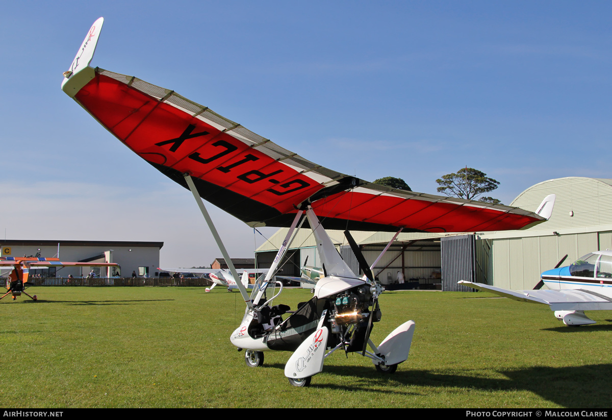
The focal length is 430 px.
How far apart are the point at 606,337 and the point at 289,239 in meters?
7.99

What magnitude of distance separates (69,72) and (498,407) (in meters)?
5.35

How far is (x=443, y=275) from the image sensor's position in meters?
32.2

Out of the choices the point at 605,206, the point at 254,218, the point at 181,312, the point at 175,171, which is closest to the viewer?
the point at 175,171

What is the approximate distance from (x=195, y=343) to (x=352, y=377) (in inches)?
160

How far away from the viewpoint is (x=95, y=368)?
21.1 ft

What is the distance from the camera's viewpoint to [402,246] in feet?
120

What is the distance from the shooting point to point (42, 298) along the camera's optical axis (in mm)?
22266

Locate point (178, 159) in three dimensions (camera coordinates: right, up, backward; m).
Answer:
(-1.65, 0.65, -5.58)

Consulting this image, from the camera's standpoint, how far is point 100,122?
4609 millimetres

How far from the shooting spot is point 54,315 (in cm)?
1397

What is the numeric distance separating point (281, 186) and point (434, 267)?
35.1 metres

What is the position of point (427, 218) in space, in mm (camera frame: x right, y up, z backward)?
(2199, -148, -7785)

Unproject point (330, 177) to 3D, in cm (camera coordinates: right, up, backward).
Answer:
(31, 42, -557)

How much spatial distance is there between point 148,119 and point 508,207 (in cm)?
580

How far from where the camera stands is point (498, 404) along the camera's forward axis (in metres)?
4.73

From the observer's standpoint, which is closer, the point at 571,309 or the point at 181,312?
the point at 571,309

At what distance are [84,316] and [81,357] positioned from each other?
24.0 feet

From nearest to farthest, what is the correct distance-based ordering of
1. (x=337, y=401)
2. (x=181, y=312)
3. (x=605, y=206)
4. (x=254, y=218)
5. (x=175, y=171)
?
(x=337, y=401), (x=175, y=171), (x=254, y=218), (x=181, y=312), (x=605, y=206)

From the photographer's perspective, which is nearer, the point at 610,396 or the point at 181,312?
the point at 610,396

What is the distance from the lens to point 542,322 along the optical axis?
41.1 feet

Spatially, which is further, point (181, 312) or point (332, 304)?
point (181, 312)

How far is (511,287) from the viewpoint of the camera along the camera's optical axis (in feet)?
91.4
